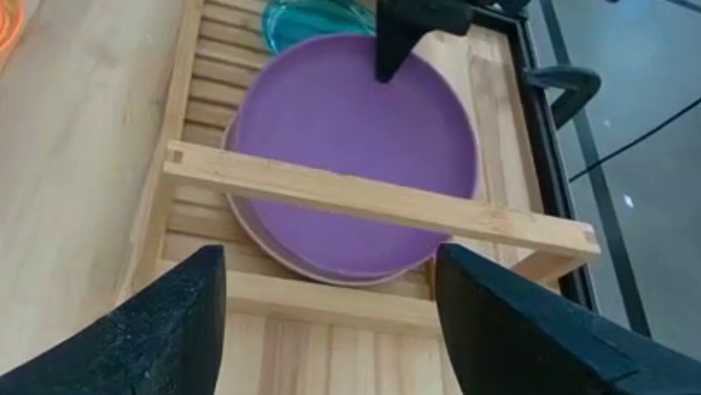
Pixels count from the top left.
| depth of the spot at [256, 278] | 0.405 m |
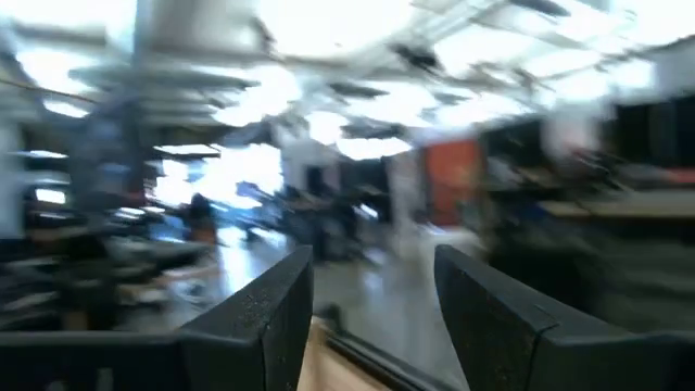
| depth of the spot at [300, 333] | 0.085 m |
